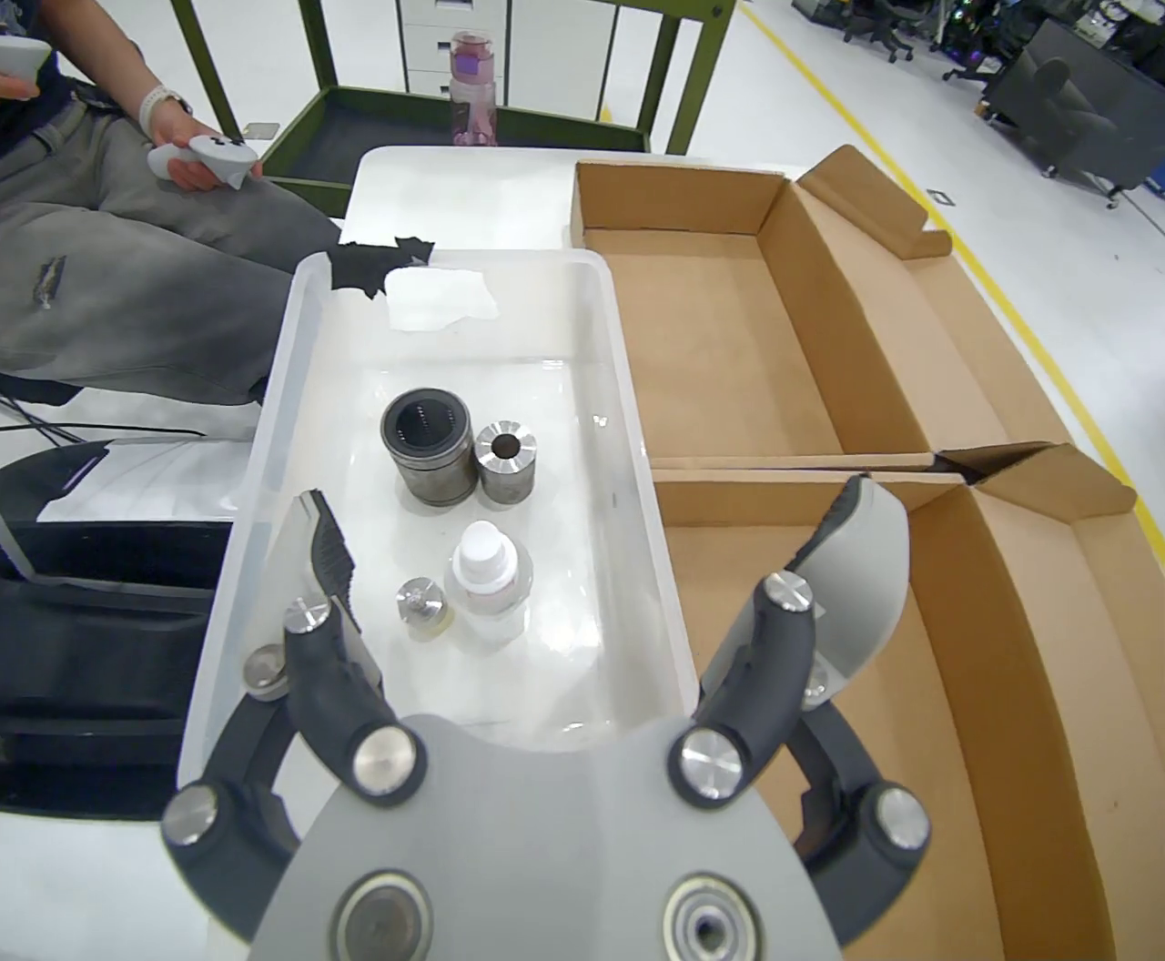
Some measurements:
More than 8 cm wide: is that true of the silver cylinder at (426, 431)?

Nope

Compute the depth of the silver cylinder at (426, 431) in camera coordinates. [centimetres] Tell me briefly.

Around 28.4 cm.

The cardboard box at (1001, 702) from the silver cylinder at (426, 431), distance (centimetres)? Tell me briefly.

The distance is about 38.9 cm.

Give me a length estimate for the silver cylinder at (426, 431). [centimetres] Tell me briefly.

That's around 7.8 cm.

